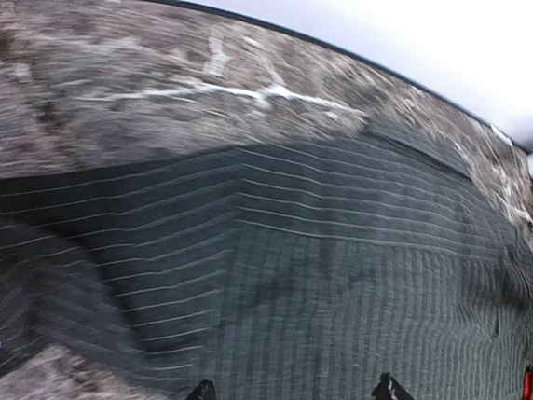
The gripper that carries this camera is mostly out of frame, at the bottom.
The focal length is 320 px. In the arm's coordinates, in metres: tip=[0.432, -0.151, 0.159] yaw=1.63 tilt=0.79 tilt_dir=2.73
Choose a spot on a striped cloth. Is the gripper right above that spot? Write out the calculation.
Striped cloth: pixel (280, 274)
Spot straight below the gripper: (219, 349)
Error right in the image ~ 0.046 m
Error up in the image ~ 0.055 m
Image right, in the arm's axes = (cos(yaw), sin(yaw)) = (cos(1.63), sin(1.63)) = (-0.059, 0.998)
Image up, in the arm's axes = (-sin(yaw), cos(yaw)) = (-0.998, -0.059)
Move = error right * image right + error up * image up = 0.046 * (-0.059, 0.998) + 0.055 * (-0.998, -0.059) = (-0.058, 0.043) m
Target = tip + move = (0.432, -0.151) + (-0.058, 0.043) = (0.374, -0.108) m
Distance to move = sqrt((-0.058)**2 + 0.043**2) = 0.072 m
Lined up (within 0.02 m)? 0.072 >= 0.02, so no
